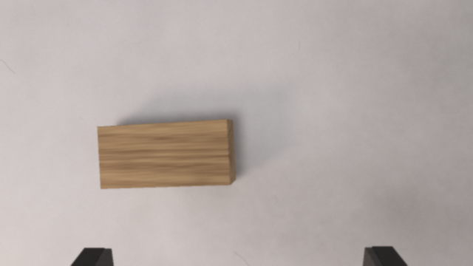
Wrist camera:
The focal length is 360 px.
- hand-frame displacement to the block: 32mm to the left, 14mm up, 59mm forward
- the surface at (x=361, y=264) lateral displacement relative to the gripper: 59mm to the right
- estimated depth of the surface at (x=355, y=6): 167mm
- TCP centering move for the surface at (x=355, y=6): 55mm to the right, 79mm up
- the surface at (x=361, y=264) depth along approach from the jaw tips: 48mm
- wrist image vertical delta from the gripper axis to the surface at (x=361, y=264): 38mm down
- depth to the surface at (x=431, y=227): 164mm
